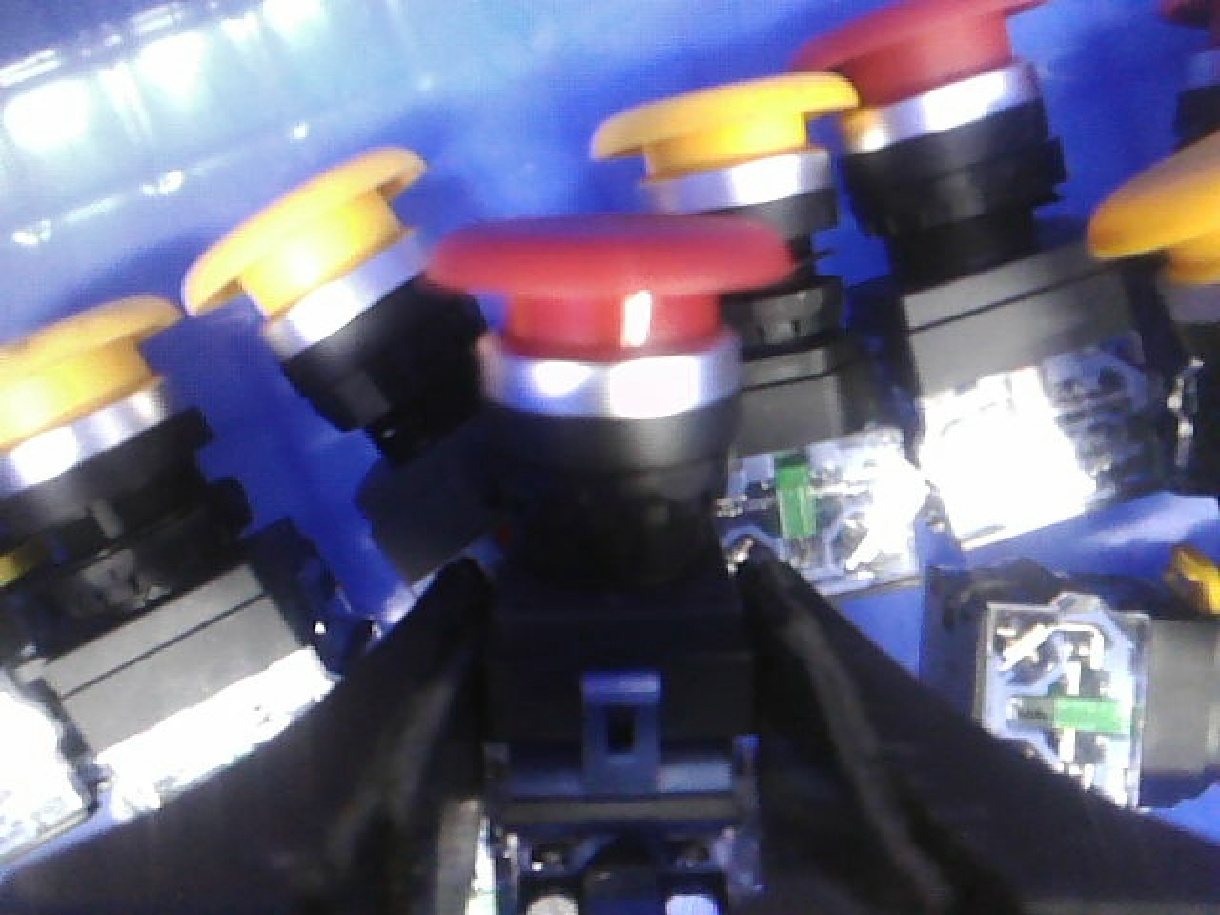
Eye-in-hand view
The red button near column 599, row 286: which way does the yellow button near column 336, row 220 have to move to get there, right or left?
right
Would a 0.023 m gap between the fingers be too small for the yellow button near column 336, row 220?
no
